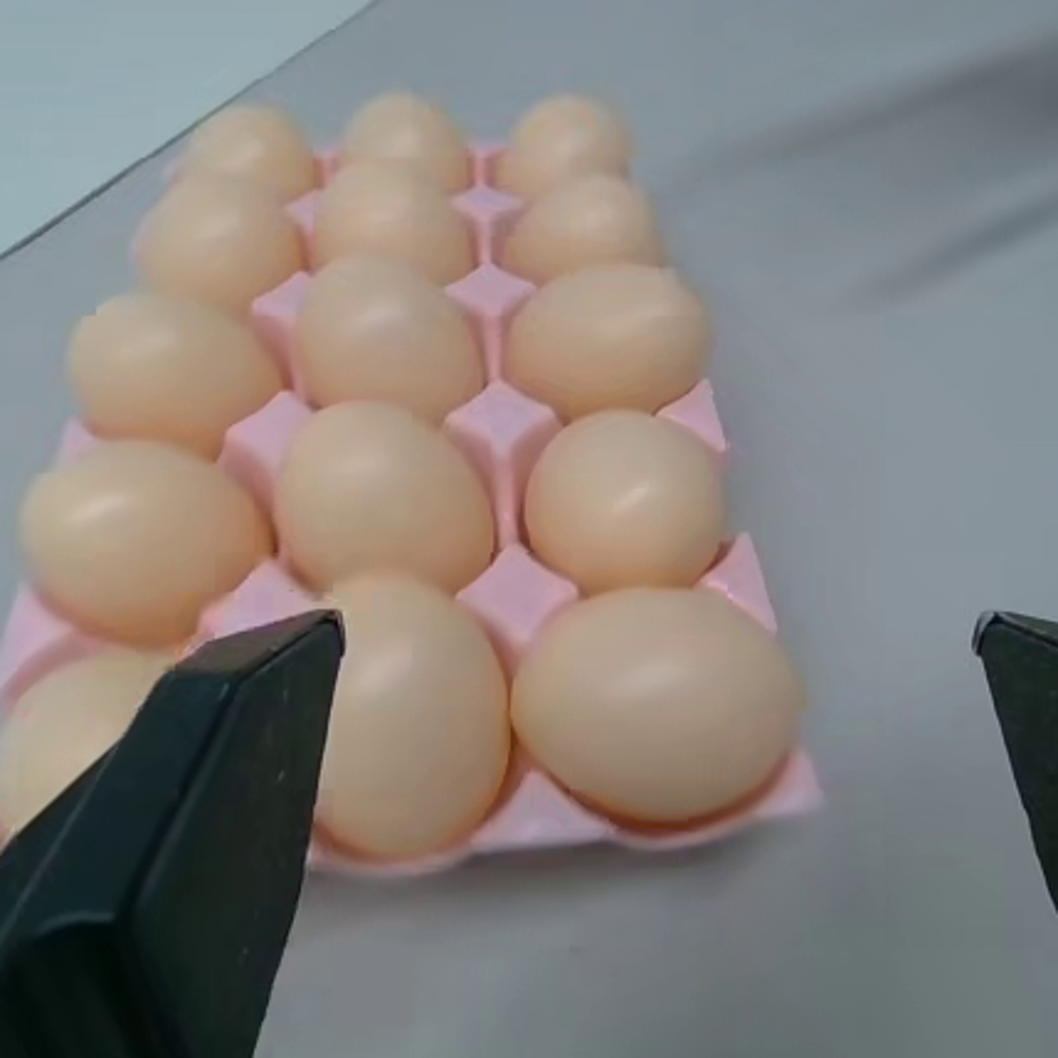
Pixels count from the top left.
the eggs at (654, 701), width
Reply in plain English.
About 48mm across.
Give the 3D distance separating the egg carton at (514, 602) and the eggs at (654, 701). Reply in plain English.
I get 36mm.
